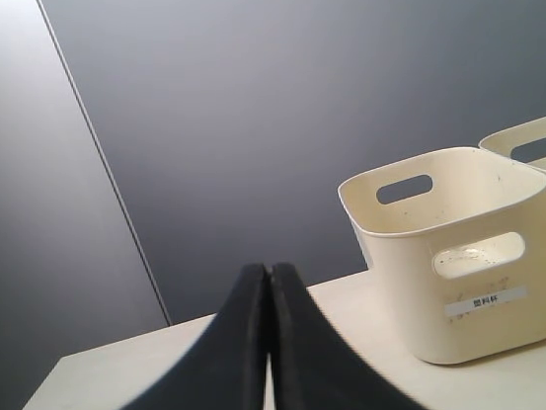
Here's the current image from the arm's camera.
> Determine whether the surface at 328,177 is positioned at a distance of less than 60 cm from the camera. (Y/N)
N
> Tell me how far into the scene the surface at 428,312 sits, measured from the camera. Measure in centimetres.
about 48.1 cm
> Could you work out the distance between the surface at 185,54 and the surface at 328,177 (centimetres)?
about 34.7 cm
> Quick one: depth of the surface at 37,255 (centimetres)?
about 99.7 cm
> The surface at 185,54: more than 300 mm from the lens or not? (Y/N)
Y
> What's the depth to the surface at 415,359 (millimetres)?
about 529 mm
